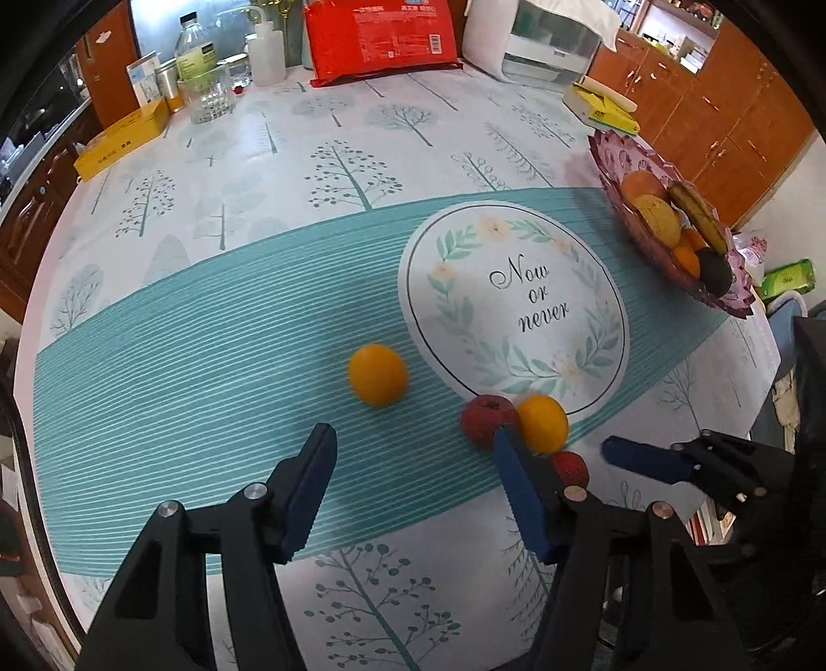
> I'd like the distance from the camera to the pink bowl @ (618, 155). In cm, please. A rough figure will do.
It's roughly 29 centimeters from the lens.
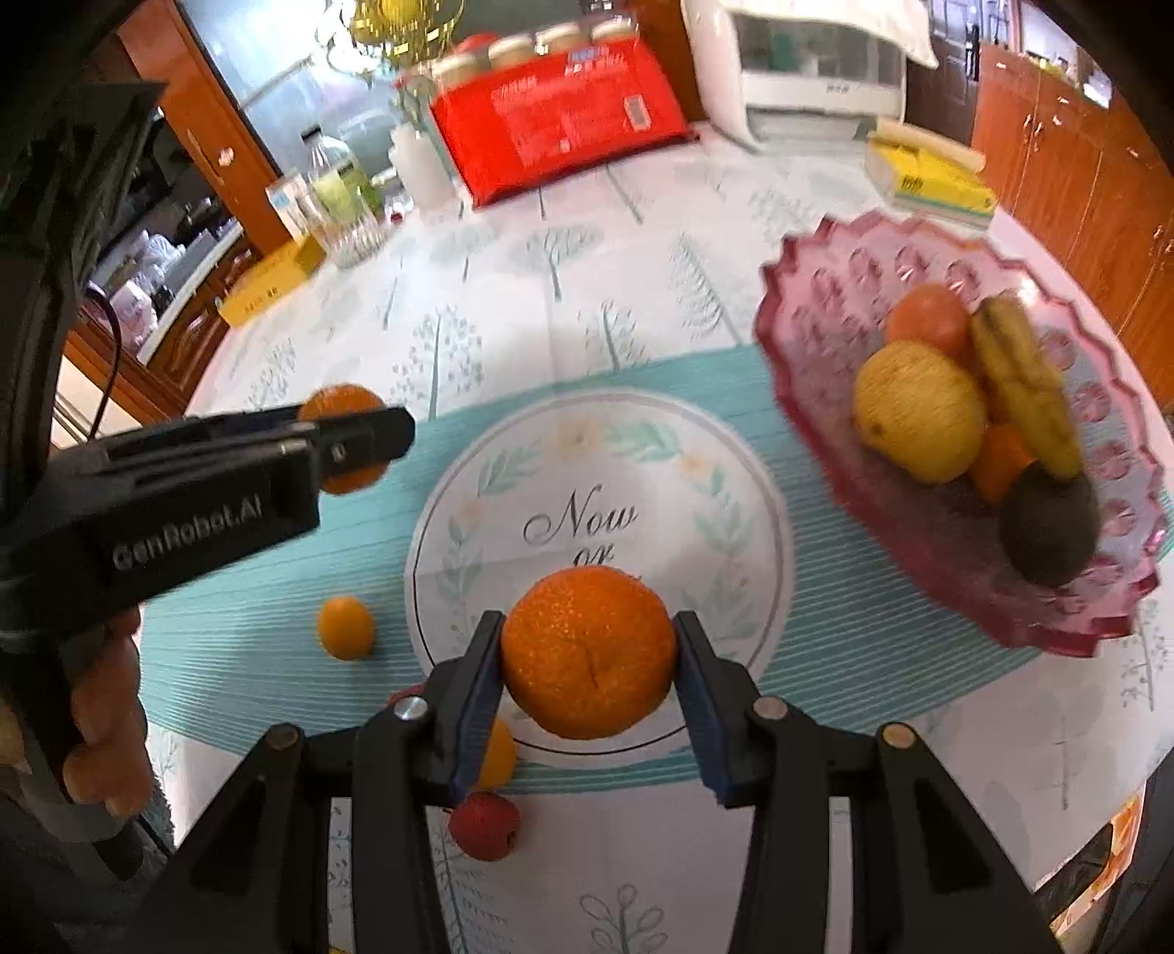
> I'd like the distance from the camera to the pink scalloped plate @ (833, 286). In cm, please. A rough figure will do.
It's roughly 21 centimeters from the lens.
